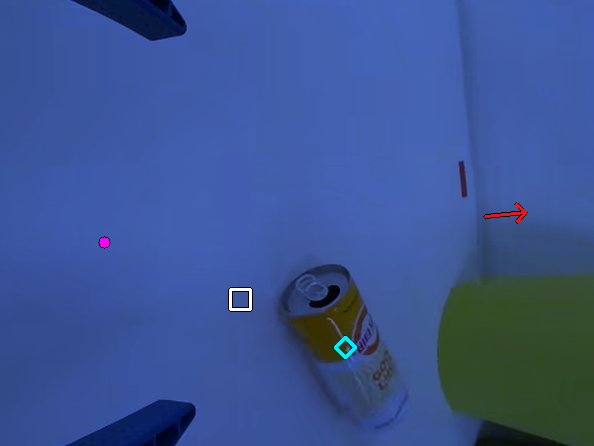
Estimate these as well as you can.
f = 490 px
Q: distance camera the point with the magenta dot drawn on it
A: 24.6 centimetres
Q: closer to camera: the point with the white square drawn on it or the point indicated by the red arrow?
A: the point with the white square drawn on it
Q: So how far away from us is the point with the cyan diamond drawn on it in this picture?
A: 32.9 centimetres
